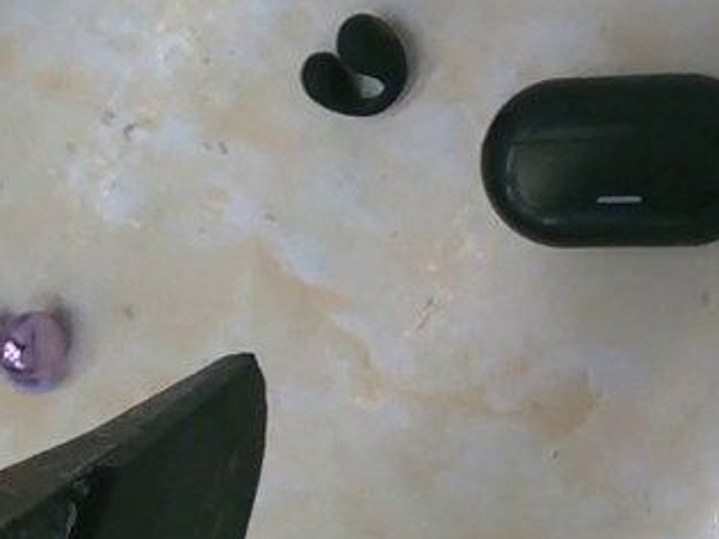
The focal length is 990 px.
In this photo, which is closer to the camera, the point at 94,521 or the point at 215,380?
the point at 94,521

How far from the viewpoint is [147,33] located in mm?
277

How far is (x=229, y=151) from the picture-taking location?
0.274 meters

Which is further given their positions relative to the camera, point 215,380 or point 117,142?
point 117,142

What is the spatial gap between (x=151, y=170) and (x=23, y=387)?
2.98 inches

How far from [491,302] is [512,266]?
1.1cm

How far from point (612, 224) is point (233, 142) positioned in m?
0.108

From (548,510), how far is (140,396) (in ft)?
0.395

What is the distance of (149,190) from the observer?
0.285 metres

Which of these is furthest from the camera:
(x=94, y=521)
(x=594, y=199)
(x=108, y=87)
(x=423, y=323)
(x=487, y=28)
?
(x=108, y=87)

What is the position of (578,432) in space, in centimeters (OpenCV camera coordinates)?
(5.7, 4.2, 25.2)

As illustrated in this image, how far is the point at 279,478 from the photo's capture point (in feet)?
0.941

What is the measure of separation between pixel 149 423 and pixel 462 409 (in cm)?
15.6

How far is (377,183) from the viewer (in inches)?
10.24

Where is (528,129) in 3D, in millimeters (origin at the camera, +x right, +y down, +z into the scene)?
(38, -32, 221)

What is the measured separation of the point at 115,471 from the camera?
103mm

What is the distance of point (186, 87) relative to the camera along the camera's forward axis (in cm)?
27.6

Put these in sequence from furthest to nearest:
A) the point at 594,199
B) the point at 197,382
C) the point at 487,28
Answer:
1. the point at 487,28
2. the point at 594,199
3. the point at 197,382

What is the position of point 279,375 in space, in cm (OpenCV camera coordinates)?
(-2.0, 2.9, 28.1)

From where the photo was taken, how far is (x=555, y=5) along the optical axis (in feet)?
0.769

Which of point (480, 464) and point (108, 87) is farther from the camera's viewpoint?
point (108, 87)

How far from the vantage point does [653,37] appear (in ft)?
0.745

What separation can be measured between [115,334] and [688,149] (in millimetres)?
171
